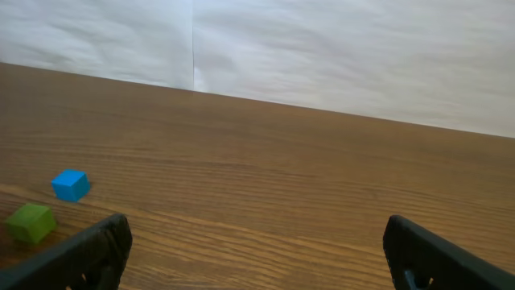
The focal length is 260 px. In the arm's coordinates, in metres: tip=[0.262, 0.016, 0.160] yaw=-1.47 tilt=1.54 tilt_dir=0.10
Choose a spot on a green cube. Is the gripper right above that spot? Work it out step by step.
Green cube: at (31, 223)
Going straight down, the gripper lands: below the picture
Offset right in the picture ≈ -0.212 m
Offset up in the picture ≈ 0.109 m
Picture right, in the arm's axes = (cos(yaw), sin(yaw)) = (cos(-1.47), sin(-1.47)) = (0.101, -0.995)
Picture up, in the arm's axes = (-sin(yaw), cos(yaw)) = (0.995, 0.101)
Move = offset right × picture right + offset up × picture up = -0.212 × (0.101, -0.995) + 0.109 × (0.995, 0.101) = (0.087, 0.222) m
Goal = tip + move = (0.262, 0.016) + (0.087, 0.222) = (0.349, 0.238) m
Length of the move = √(0.087² + 0.222²) = 0.238 m
Lined up (within 0.02 m)? 0.238 ≥ 0.02, so no
